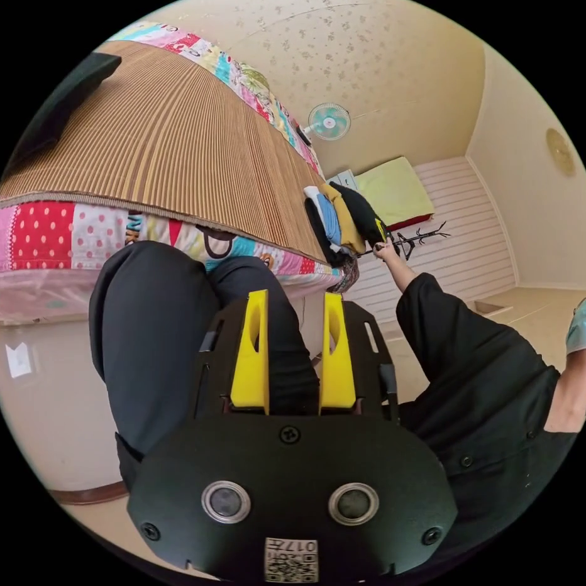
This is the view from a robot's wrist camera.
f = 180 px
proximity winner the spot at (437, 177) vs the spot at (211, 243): the spot at (211, 243)
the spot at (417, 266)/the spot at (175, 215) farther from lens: the spot at (417, 266)
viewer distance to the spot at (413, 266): 2.3 m
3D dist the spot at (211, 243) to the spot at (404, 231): 2.9 m
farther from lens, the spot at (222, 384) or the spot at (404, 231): the spot at (404, 231)
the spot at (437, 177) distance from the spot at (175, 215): 3.6 m
